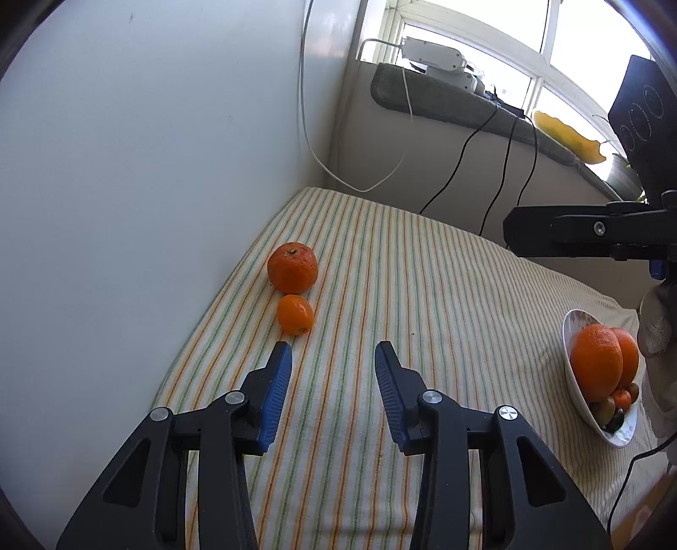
Q: What's the distance to the spot at column 213, row 75 from the camera position?
A) 0.050 m B) 0.093 m
A: B
Q: Compare the striped cloth at column 423, row 274 with the white wall at column 147, row 190: which one is closer to the camera?
A) the white wall B) the striped cloth
A: A
Q: what is distance of the small orange at column 295, row 314 to the camera
A) 0.165 m B) 0.269 m
A: A
Q: Estimate the camera's range to the spot at column 359, row 408.
A) 0.217 m B) 0.141 m
A: B
Q: Find the depth of the spot at column 533, row 159.
A) 0.332 m B) 0.080 m C) 0.163 m
A: A
Q: How far away from the viewer does the spot at column 354, row 391 sit?
A) 0.071 m B) 0.149 m C) 0.314 m D) 0.658 m
A: B
Q: what depth is the spot at column 306, row 111 at
A) 0.471 m B) 0.248 m
A: B
Q: Camera-to-spot at column 465, row 128 range?
A) 0.344 m B) 0.201 m
A: A
